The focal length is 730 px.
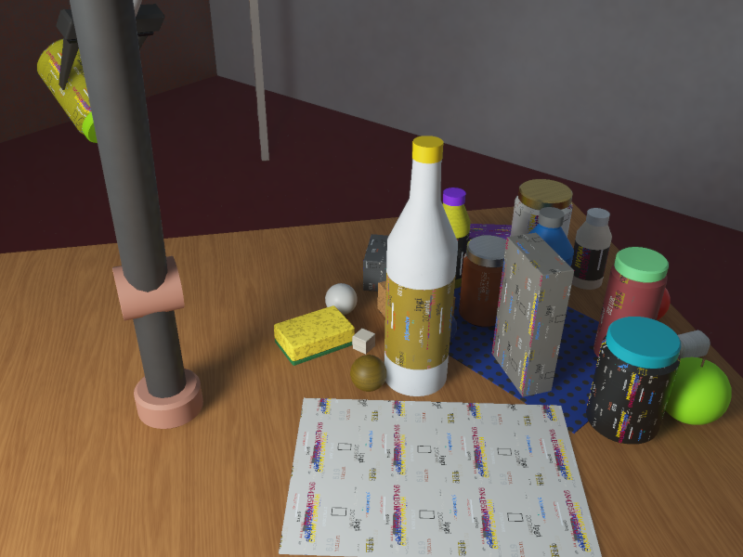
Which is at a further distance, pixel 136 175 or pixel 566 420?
pixel 566 420

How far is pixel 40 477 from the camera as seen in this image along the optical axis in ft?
2.438

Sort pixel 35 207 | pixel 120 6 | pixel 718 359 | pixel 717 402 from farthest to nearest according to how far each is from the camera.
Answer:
pixel 35 207 → pixel 718 359 → pixel 717 402 → pixel 120 6

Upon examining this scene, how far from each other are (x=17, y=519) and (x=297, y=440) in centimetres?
28.1

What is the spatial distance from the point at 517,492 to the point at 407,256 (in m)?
0.263

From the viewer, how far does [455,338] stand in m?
0.942

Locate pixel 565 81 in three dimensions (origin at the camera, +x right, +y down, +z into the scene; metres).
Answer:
(0.863, -0.880, 3.245)

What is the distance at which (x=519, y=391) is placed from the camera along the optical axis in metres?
0.854

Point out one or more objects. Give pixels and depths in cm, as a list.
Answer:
- bottle [420, 280]: 76.3 cm

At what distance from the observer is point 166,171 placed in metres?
3.480

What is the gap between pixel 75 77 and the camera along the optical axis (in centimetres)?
104.2

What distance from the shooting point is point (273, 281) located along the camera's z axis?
1.052 m

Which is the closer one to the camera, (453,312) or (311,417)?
(311,417)

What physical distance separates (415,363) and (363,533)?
207mm

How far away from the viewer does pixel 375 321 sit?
3.194 feet

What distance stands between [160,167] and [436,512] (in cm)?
310.4

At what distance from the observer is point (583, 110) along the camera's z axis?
10.657 feet

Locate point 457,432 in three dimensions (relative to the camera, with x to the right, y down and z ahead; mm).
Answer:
(94, 169, 801)
